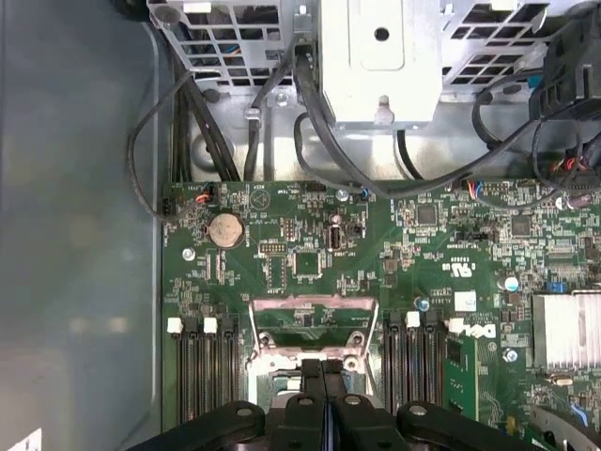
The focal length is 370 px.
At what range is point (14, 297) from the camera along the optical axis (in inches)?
4.38

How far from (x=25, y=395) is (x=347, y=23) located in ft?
0.578

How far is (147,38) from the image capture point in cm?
21.5

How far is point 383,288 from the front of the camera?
0.226m

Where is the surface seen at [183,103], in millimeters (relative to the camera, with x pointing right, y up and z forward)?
(-75, 82, 243)

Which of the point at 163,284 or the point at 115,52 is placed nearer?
the point at 115,52

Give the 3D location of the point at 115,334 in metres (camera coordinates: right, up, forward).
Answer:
(-0.087, -0.049, 0.175)

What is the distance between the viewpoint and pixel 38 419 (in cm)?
12.3

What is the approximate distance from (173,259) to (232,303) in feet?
0.147

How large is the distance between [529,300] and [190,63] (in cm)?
24.4

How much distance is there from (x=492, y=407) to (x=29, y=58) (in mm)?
280

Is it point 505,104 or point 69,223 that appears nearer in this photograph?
point 69,223

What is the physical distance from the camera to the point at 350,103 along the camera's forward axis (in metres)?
0.149

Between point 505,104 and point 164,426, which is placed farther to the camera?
point 505,104

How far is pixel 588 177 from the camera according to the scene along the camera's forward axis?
22.5 cm

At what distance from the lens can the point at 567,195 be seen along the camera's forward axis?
0.229 metres

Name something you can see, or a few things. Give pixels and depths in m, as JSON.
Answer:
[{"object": "cpu cover", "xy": [314, 303], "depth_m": 0.226}]

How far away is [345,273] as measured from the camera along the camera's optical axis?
0.227 metres
